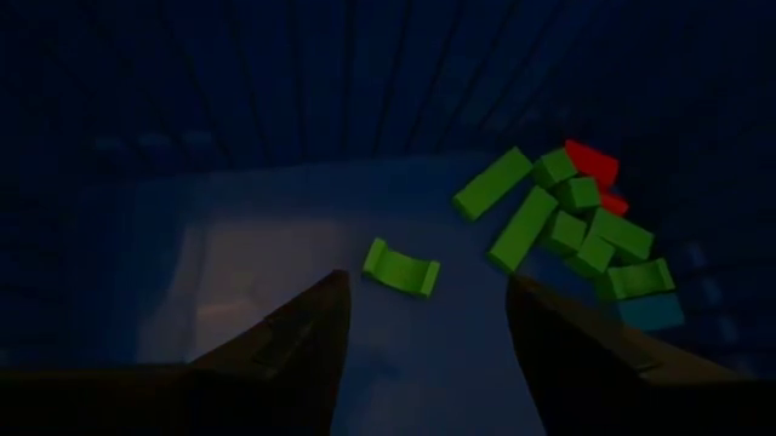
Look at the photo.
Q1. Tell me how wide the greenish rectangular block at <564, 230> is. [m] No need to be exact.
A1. 0.03 meters

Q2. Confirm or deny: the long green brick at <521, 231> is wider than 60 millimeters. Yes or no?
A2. no

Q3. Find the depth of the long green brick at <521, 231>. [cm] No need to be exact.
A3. 36 centimeters

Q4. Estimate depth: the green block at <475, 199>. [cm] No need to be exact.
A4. 37 centimeters

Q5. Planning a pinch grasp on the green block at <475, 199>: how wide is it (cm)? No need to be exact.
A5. 3 centimeters

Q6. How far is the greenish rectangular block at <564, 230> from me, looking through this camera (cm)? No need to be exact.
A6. 36 centimeters

